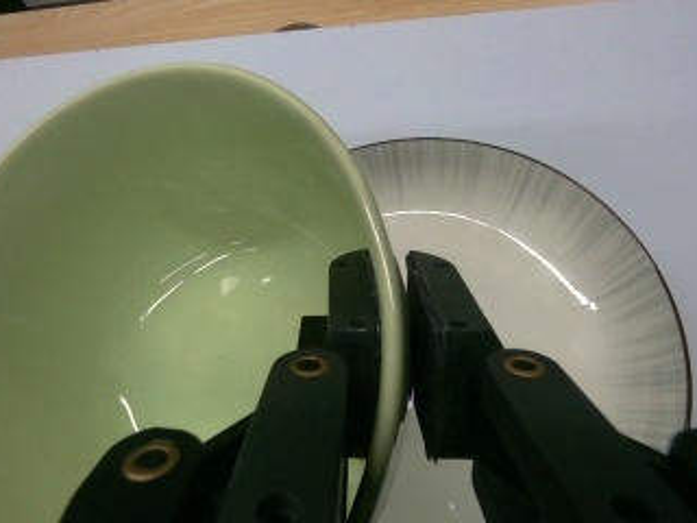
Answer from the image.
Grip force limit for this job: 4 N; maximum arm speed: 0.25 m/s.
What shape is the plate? Round and shallow
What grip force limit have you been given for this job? The grip force limit is 4 N.
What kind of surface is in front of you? It is a smooth, pale, whitish surface with a strip of light wood beyond it.
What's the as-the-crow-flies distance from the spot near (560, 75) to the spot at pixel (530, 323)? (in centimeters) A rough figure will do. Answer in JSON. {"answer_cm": 14}
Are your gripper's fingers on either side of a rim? Yes, one finger is inside the rim and the other is outside it.
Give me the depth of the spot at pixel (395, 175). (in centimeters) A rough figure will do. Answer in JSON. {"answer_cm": 21}
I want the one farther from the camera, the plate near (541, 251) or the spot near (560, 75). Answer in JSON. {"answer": "spot near (560, 75)"}
